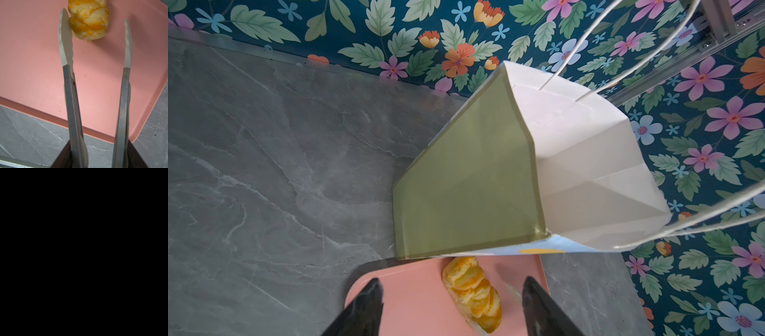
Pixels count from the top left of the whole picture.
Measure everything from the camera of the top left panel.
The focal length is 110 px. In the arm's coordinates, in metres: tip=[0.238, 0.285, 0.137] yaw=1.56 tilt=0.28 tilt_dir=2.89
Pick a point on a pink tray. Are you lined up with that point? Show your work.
Pink tray: at (6, 49)
Where the gripper would land: (93, 96)
Error right in the image ≈ -0.150 m
Error up in the image ≈ 0.086 m
Image right, in the arm's axes = (cos(yaw), sin(yaw)) = (cos(1.56), sin(1.56)) = (0.011, 1.000)
Image up, in the arm's axes = (-sin(yaw), cos(yaw)) = (-1.000, 0.011)
Move = error right × image right + error up × image up = -0.150 × (0.011, 1.000) + 0.086 × (-1.000, 0.011) = (-0.088, -0.149) m
New position = tip + move = (0.238, 0.285) + (-0.088, -0.149) = (0.150, 0.136) m
Length of the move = √((-0.088)² + (-0.149)²) = 0.173 m
Lined up (within 0.02 m)? 0.173 ≥ 0.02, so no
